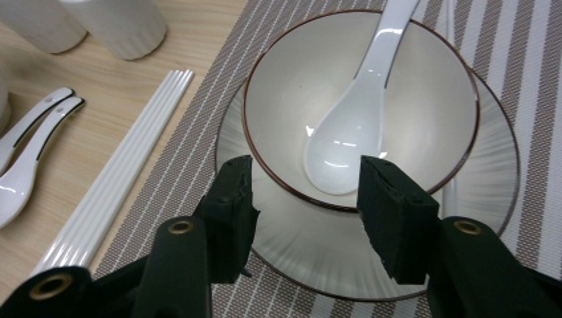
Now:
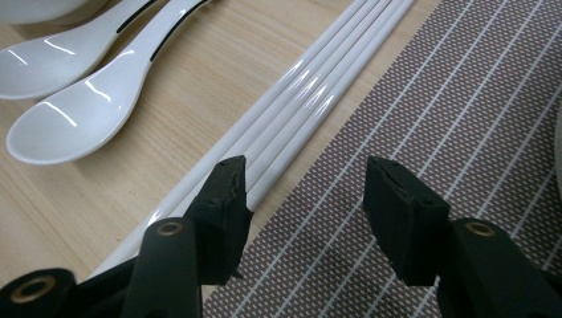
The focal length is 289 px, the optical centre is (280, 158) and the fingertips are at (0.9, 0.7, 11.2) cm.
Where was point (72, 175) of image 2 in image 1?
out of view
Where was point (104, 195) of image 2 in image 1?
[21, 247]
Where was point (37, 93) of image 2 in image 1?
out of view
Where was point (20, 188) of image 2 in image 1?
out of view
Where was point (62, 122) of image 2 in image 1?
out of view
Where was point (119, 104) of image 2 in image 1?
[22, 191]
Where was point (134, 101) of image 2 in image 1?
[31, 186]
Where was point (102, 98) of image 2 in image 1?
[9, 191]
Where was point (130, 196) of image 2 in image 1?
[38, 243]
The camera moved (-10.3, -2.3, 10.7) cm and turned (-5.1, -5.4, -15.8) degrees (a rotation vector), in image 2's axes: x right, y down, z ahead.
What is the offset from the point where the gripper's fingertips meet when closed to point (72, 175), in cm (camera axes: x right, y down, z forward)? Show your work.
Match in image 1: out of view, so can't triangulate
Estimated depth ~ 14.0 cm
Right of the camera = (x - centre x) * depth / focal length = (72 - 280) * 14.0 / 289 = -10.1 cm
Down from the camera = (y - centre y) * depth / focal length = (175 - 158) * 14.0 / 289 = 0.8 cm
From the fingertips = (right, down, depth) - fingertips = (-10.1, 0.8, 14.0) - (0.9, 0.7, 11.2) = (-11.0, 0.1, 2.8) cm
Between the fingers? no
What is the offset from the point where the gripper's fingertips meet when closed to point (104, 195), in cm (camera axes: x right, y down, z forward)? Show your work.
Match in image 1: (21, 247)
Lens distortion: small
With the camera's turn undone = (21, 247) rotated by (5.1, 5.4, 15.8) degrees = (59, 151)
Shift in x = 59 - 104 = -45 px
Pixels from centre = 59 - 280 = -221 px
Depth = (focal length * move right - pixels from centre * move ahead) / shift = (289 * (-10.3) - (-221) * 10.7) / (-45) = (-2976.7 - (-2364.7)) / (-45) = -612 / (-45) = 13.6 cm
Right of the camera = (x - centre x) * depth / focal length = (104 - 280) * 13.6 / 289 = -8.3 cm
Down from the camera = (y - centre y) * depth / focal length = (195 - 158) * 13.6 / 289 = 1.7 cm
From the fingertips = (right, down, depth) - fingertips = (-8.3, 1.7, 13.6) - (0.9, 0.7, 11.2) = (-9.2, 1.0, 2.4) cm
Between the fingers? no
